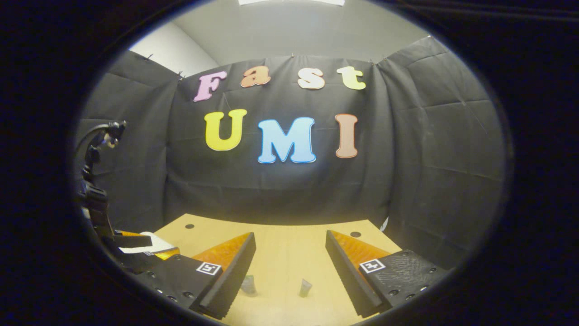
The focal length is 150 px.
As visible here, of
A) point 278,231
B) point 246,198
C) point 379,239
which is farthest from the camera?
point 246,198

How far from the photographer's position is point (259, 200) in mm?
852

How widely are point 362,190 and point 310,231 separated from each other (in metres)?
0.46

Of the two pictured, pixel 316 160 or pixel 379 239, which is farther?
pixel 316 160

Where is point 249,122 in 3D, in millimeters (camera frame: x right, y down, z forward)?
(-259, -326, 866)

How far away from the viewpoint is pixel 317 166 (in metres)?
0.85

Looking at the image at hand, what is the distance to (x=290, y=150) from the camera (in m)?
0.86

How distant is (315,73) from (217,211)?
135.5cm

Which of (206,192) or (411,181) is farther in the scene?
(206,192)

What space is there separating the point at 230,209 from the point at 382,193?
104.8cm

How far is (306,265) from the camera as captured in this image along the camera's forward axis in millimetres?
400

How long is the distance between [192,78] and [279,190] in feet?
4.58

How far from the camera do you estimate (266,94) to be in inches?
34.31

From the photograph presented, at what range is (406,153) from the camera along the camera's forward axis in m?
0.72

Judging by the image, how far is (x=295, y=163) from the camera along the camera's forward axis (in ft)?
2.81

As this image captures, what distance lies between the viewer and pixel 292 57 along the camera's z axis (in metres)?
0.90

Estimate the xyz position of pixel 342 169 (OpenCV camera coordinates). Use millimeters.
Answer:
(325, 20, 863)

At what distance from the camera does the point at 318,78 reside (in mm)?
882

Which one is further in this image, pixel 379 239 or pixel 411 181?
pixel 411 181

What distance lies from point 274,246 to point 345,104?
1038 millimetres

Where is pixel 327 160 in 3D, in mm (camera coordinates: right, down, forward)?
(228, -43, 858)

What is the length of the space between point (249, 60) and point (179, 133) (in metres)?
0.90

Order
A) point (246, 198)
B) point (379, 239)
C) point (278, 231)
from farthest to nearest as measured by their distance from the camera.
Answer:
point (246, 198), point (278, 231), point (379, 239)
